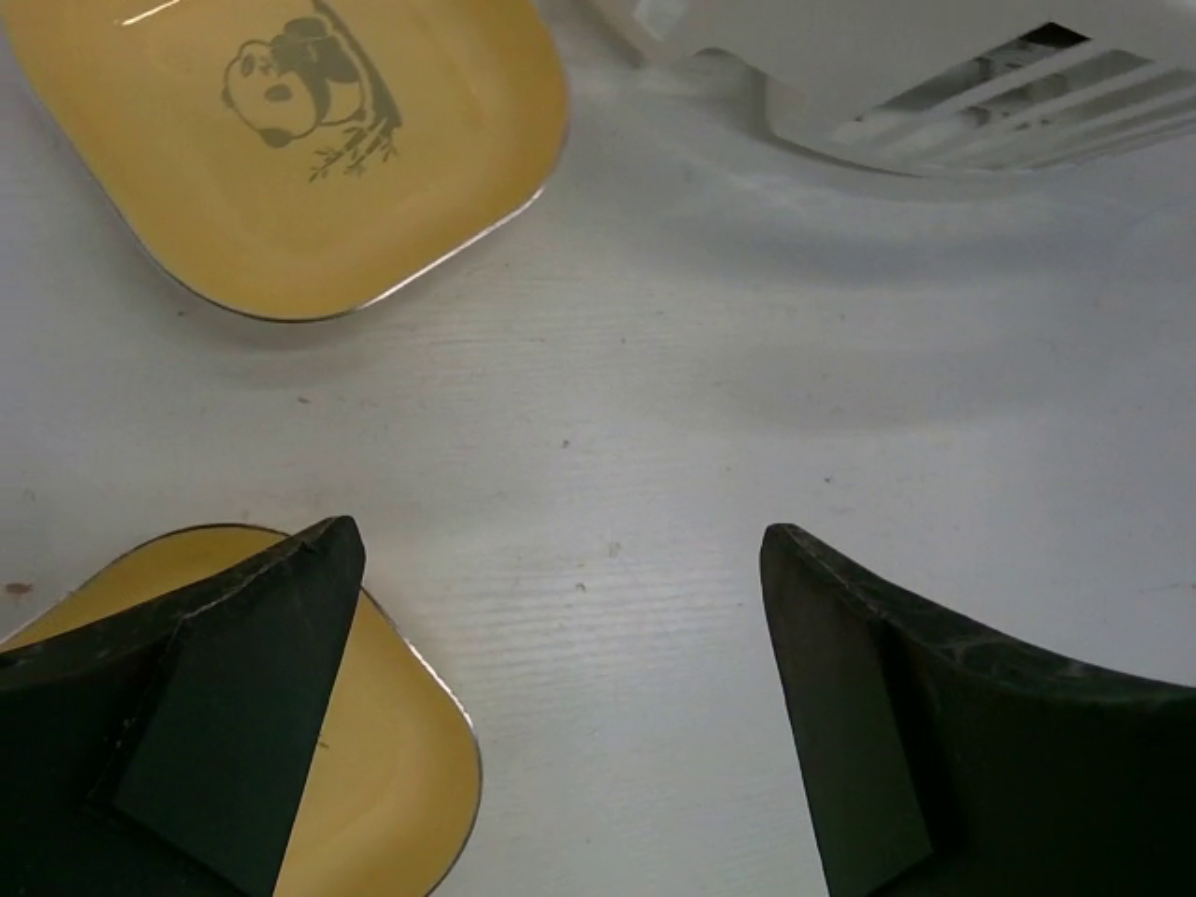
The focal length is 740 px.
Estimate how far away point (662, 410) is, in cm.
28.9
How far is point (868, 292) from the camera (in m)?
0.31
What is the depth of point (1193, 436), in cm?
36.7
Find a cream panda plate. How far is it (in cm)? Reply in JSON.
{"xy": [301, 154], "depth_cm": 24.9}
